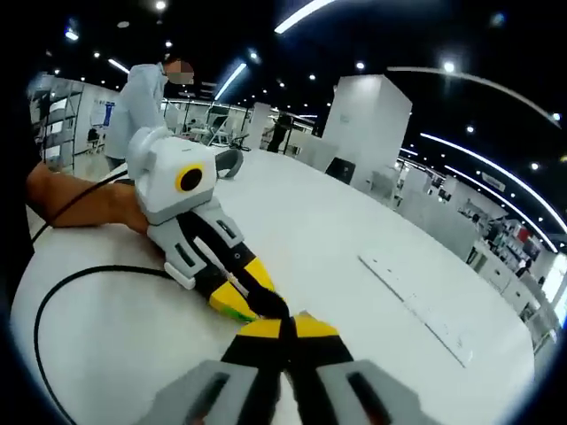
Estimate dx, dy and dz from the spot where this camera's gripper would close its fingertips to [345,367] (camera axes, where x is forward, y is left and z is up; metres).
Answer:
(-0.078, -0.010, 0.005)

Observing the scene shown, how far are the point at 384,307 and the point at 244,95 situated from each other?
698.1 centimetres

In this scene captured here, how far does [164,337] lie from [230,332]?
6.2 cm

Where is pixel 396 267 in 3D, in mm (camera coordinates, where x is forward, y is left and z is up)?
(327, -227, -87)

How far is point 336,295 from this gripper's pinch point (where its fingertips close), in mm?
115

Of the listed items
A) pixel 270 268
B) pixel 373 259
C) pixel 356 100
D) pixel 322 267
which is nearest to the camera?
pixel 270 268

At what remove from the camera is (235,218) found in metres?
0.338

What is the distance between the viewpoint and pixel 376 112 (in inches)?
86.63

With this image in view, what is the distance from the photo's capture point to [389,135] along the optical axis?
250.3cm

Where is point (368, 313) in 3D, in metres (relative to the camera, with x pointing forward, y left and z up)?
(0.202, -0.106, -0.113)

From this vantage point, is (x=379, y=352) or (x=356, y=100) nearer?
(x=379, y=352)

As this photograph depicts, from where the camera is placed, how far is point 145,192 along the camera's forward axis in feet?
0.393

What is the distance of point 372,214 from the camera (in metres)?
0.645

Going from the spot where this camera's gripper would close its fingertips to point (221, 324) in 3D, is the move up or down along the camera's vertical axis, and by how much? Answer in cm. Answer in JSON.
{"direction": "down", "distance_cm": 3.6}

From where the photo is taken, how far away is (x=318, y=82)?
3.401 m

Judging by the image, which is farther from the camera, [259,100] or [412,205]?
[259,100]

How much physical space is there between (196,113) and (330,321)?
695.7 cm

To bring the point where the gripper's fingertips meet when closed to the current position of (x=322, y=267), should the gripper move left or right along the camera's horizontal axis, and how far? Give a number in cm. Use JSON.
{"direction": "right", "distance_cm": 4.5}

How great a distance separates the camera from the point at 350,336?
166mm

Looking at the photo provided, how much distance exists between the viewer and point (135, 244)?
0.191m

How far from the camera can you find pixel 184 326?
131 mm

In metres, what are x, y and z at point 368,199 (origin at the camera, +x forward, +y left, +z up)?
(0.916, -0.443, 0.138)

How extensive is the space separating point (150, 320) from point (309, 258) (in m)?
0.235

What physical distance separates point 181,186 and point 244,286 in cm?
10.9

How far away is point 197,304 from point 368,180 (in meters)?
2.941

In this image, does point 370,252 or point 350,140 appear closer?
point 370,252

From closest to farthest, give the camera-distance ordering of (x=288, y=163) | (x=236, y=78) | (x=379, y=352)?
(x=379, y=352) → (x=288, y=163) → (x=236, y=78)
